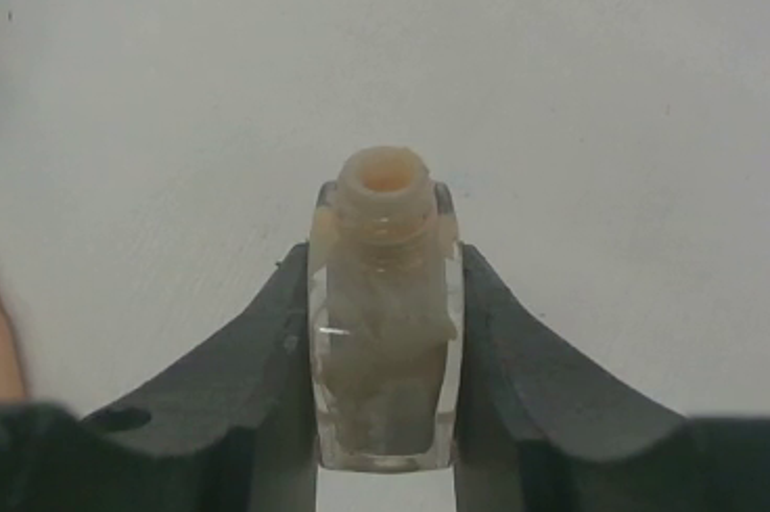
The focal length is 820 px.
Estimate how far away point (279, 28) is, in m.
0.50
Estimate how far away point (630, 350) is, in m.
0.43
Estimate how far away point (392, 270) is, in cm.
11.1
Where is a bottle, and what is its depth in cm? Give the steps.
Location: (386, 260)
Edge pixels: (386, 147), (386, 471)
Apparent span = 471 - 147 = 324 px
True span: about 4.5 cm
Depth = focal length * true span / apparent span = 820 * 4.5 / 324 = 11.4 cm
